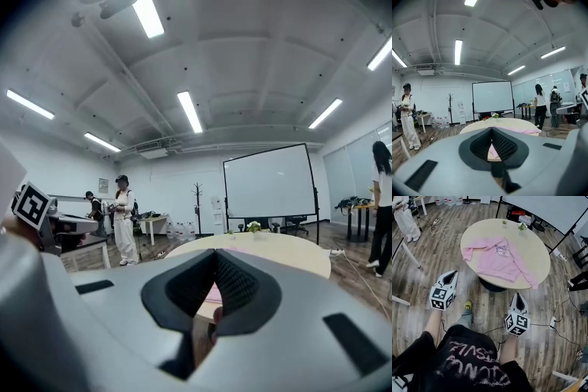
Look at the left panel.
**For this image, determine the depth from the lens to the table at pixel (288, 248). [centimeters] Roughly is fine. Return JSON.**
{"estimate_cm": 53}

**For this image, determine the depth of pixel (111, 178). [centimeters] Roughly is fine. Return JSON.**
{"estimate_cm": 451}

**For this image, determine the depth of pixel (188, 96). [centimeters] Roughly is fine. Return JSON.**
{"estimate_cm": 157}

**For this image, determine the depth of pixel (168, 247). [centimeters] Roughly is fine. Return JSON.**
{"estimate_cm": 291}

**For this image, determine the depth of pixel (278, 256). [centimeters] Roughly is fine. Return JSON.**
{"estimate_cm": 49}

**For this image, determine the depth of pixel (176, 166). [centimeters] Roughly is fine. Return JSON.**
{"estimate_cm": 406}

